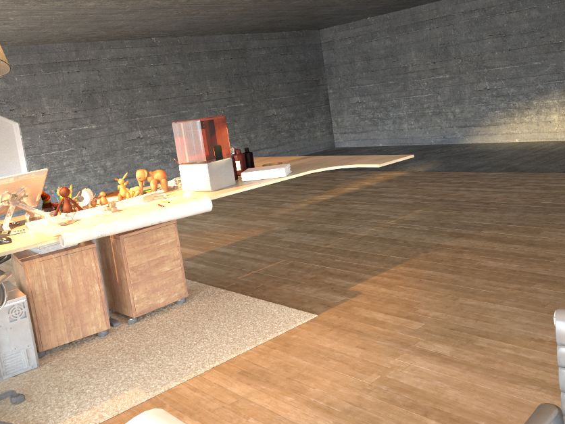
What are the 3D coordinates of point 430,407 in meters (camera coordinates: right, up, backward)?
(0.58, -0.76, -2.38)

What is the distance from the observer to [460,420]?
2270mm

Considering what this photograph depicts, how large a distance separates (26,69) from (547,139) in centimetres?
821

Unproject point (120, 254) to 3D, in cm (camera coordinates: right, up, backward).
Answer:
(-98, -25, -371)

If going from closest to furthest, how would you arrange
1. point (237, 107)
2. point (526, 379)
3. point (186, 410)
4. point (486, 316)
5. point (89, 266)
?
1. point (526, 379)
2. point (186, 410)
3. point (486, 316)
4. point (89, 266)
5. point (237, 107)

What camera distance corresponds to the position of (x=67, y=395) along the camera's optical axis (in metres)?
2.97

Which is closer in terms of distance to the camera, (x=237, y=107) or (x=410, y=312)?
(x=410, y=312)

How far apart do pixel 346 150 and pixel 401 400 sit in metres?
10.1

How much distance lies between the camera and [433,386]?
2.53 m

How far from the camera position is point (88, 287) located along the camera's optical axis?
3.55 metres

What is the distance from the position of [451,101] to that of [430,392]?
8946 mm

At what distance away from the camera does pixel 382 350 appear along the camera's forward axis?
9.59 ft

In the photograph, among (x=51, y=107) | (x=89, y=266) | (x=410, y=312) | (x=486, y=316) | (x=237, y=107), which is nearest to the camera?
(x=486, y=316)

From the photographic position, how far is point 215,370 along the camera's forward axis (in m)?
2.99

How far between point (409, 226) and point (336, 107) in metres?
8.09

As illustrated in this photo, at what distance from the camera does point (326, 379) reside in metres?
2.74

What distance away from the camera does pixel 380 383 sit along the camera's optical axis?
263 cm

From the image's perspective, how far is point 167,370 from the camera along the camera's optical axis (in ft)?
10.1

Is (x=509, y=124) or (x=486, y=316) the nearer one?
(x=486, y=316)

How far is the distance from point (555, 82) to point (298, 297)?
7225 millimetres

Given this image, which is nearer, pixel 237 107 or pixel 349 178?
pixel 349 178

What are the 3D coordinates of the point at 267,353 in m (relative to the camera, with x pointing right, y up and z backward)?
(-0.07, -0.71, -3.10)

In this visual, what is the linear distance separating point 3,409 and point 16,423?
204 millimetres
